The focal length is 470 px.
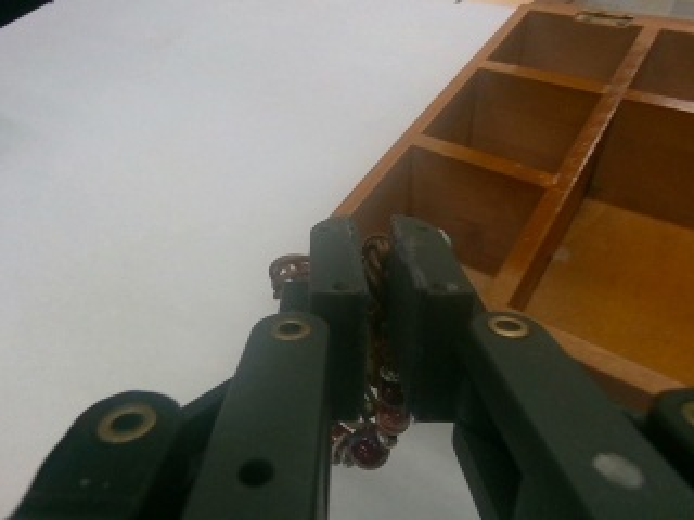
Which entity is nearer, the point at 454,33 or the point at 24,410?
the point at 24,410

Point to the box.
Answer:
(573, 204)

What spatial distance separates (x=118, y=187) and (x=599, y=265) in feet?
0.86

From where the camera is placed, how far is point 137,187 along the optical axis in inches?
10.90

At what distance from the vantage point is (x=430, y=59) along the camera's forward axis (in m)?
0.32

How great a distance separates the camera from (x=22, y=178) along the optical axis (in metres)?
0.30

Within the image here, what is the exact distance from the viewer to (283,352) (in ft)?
0.22

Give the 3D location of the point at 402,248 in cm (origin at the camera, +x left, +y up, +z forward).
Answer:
(-1.1, 0.2, 9.2)

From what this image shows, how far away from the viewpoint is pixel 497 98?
0.23 metres

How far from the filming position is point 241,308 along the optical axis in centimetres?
21.4

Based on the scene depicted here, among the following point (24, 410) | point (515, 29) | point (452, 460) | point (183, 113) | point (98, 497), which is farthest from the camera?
point (183, 113)

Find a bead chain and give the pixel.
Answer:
[367, 432]

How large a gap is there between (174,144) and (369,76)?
0.450 ft

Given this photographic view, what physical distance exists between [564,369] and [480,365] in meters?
0.01

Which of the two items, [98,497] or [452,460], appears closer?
[98,497]

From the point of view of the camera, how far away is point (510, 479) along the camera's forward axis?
0.07 meters

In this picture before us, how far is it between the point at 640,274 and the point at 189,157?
24.9cm

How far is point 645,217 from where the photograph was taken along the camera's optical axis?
21.7 cm

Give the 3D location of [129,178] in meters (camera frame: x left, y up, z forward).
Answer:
(0.133, 0.050, 0.284)
